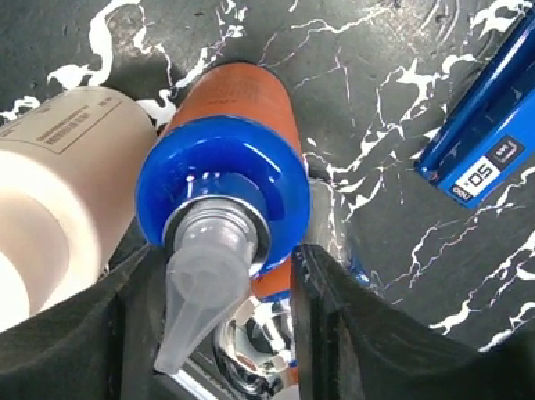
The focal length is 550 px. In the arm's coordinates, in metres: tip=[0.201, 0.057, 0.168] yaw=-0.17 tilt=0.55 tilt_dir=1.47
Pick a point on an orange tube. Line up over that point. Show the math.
Orange tube: at (234, 89)
Going straight down, the gripper lands at: (229, 251)
Offset right in the picture ≈ -0.004 m
Offset up in the picture ≈ 0.033 m
Picture right, in the arm's axes = (cos(yaw), sin(yaw)) = (cos(-0.17), sin(-0.17)) = (0.986, -0.169)
Picture up, in the arm's axes = (-sin(yaw), cos(yaw)) = (0.169, 0.986)
Move = offset right × picture right + offset up × picture up = -0.004 × (0.986, -0.169) + 0.033 × (0.169, 0.986) = (0.002, 0.033) m
Target = tip + move = (0.201, 0.057) + (0.002, 0.033) = (0.203, 0.090) m
Length of the move = √(0.002² + 0.033²) = 0.033 m
Already lined up (within 0.02 m)? 0.033 ≥ 0.02, so no
